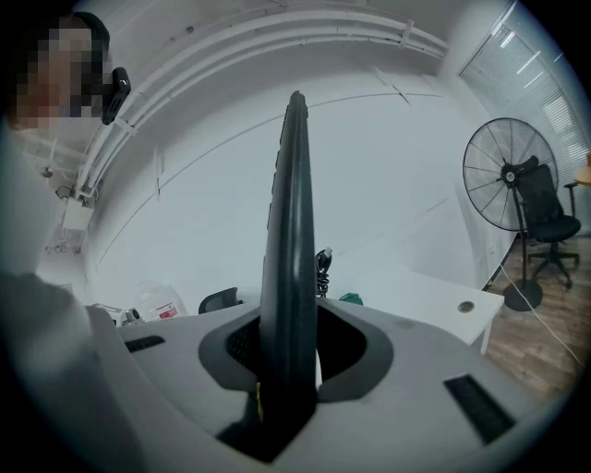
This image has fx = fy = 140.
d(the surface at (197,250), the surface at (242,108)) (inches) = 47
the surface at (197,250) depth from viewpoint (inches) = 34
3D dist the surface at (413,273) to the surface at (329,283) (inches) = 22
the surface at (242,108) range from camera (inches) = 35
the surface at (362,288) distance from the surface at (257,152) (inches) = 43
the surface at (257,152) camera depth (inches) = 33
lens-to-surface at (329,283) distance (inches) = 31
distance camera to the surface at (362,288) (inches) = 30
